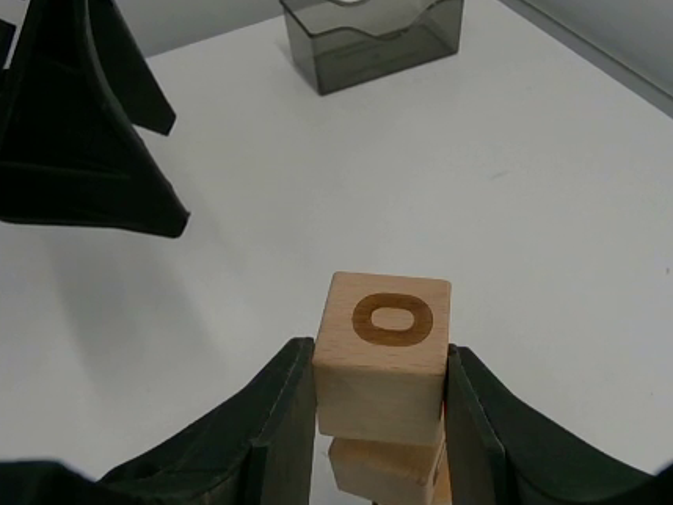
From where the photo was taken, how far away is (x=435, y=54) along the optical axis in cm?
60.9

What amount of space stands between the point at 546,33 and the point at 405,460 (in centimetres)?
63.7

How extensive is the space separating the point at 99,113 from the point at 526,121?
41.0 cm

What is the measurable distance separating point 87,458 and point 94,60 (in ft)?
0.816

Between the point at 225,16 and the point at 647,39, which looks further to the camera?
the point at 225,16

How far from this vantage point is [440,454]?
16.7 centimetres

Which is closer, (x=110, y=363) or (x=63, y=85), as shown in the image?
(x=63, y=85)

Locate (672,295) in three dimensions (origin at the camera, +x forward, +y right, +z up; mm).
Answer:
(405, 231, -30)

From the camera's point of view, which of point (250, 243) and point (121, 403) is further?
point (250, 243)

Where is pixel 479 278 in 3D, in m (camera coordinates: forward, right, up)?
(0.430, 0.101, -0.018)

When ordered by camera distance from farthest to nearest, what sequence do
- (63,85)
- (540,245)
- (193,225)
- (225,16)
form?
(225,16), (193,225), (540,245), (63,85)

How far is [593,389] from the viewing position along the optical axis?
1.196 ft

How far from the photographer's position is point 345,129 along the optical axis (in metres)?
0.554

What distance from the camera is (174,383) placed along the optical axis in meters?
0.396

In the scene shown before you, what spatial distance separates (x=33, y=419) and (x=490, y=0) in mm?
608

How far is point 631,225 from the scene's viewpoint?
1.480 ft

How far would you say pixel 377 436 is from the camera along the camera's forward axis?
5.87 inches

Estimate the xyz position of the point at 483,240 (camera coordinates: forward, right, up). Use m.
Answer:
(0.453, 0.110, 0.009)

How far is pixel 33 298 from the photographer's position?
454mm

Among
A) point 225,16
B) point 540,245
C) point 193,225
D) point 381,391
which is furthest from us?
point 225,16

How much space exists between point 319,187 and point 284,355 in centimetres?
37.5

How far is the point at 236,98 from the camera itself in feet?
1.968
